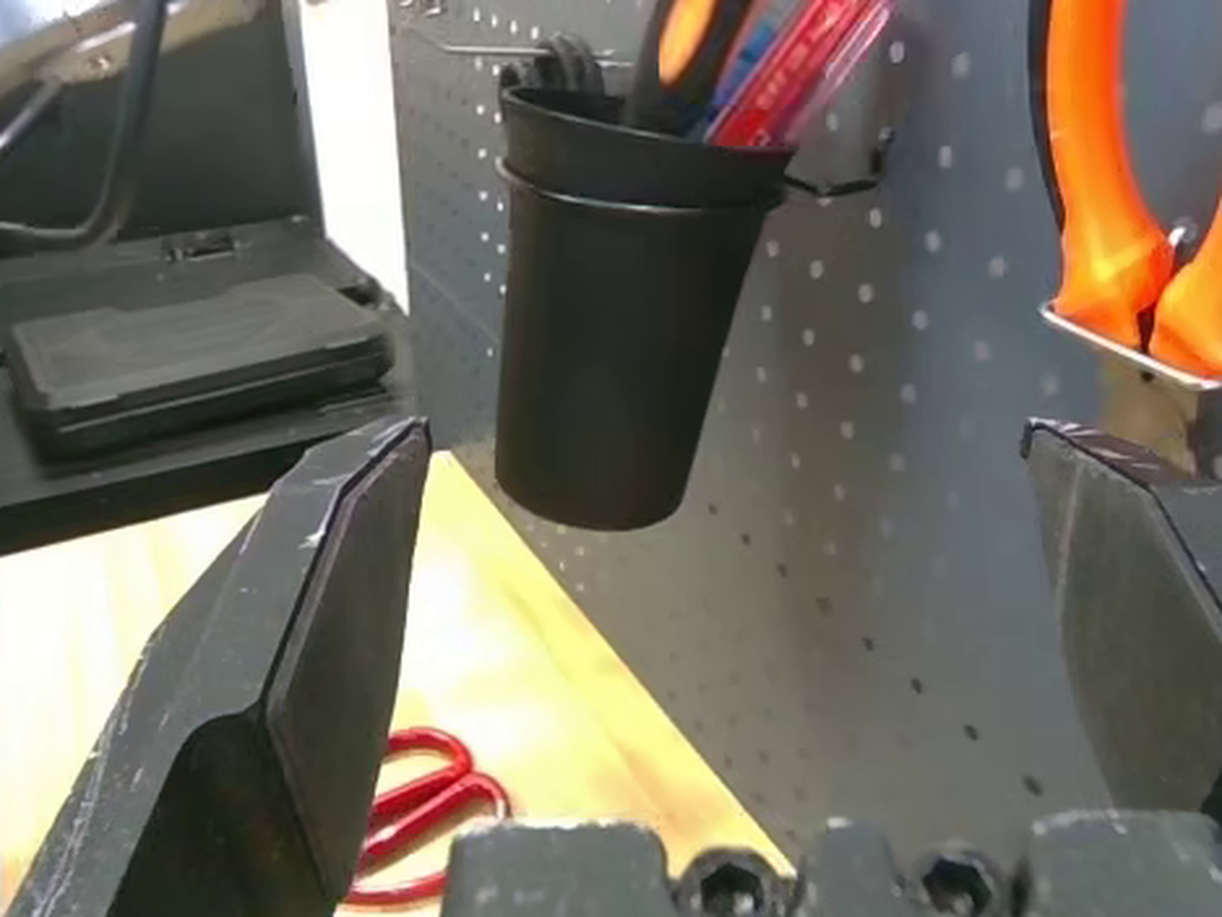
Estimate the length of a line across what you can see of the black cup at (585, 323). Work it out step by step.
Physical span ≈ 6.4 cm
Edges: (505, 310), (723, 348)
Span in the image = √((723 − 505)² + (348 − 310)²) = 221 px
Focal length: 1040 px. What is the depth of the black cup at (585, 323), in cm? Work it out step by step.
Depth = focal length × physical span ÷ span in the image = 1040 × 6.4 ÷ 221 = 30.1 cm
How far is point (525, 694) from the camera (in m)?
0.525
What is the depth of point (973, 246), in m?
0.285
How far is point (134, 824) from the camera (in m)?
0.068
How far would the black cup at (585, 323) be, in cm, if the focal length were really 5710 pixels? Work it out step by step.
Depth = focal length × physical span ÷ span in the image = 5710 × 6.4 ÷ 221 = 165.4 cm
